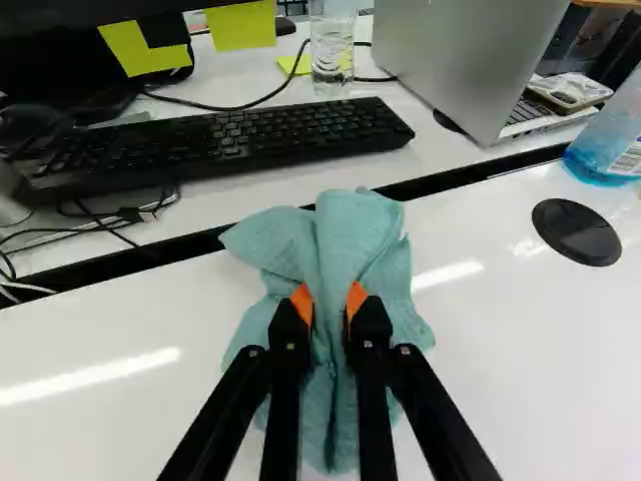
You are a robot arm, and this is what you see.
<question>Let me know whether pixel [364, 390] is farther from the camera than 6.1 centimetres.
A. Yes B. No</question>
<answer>A</answer>
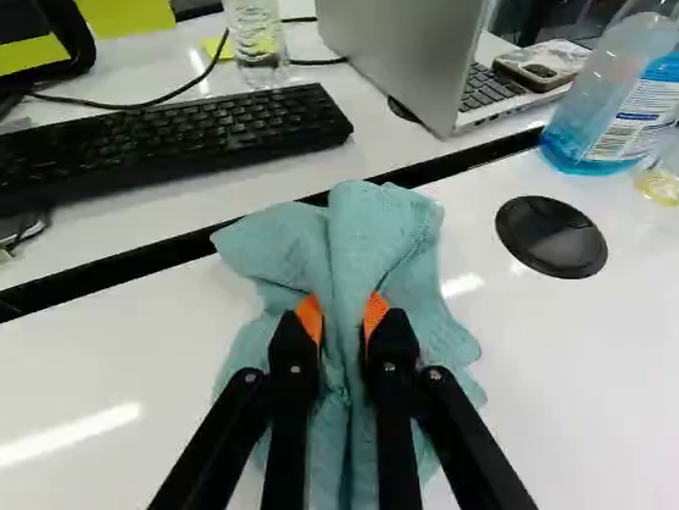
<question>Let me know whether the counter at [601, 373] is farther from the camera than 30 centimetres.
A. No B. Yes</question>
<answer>A</answer>
